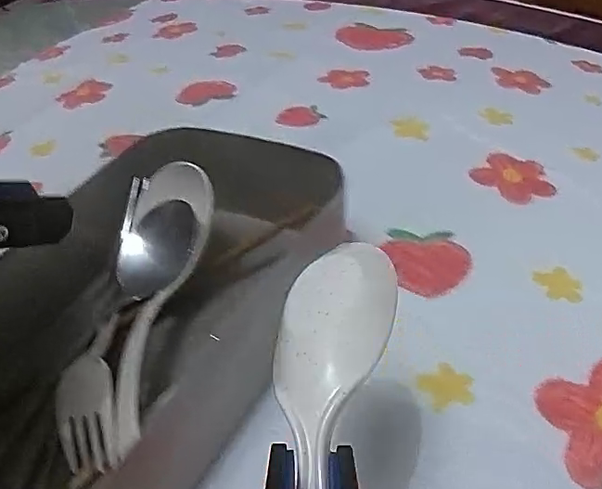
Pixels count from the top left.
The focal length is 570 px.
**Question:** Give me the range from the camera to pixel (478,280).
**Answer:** 28.1 cm.

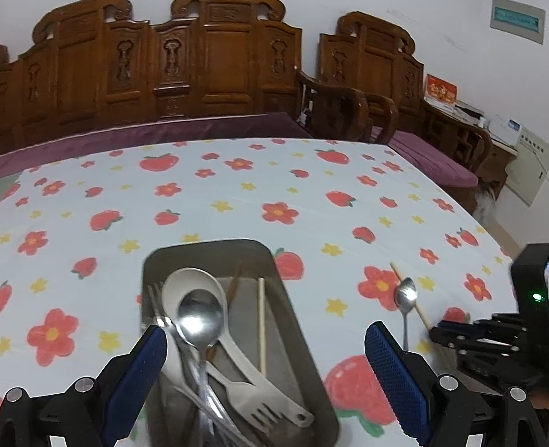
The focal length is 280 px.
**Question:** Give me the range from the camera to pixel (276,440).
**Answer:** 16.8 cm.

